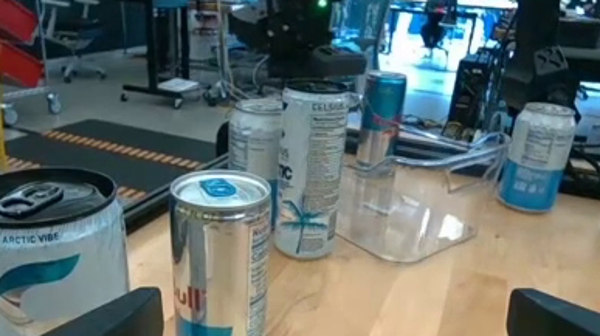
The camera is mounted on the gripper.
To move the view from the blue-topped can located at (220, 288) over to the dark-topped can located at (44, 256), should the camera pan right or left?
left
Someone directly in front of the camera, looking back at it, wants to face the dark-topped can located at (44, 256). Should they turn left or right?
right
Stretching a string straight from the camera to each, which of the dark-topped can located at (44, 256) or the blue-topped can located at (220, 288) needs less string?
the dark-topped can
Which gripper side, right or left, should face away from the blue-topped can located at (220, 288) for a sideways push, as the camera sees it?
right
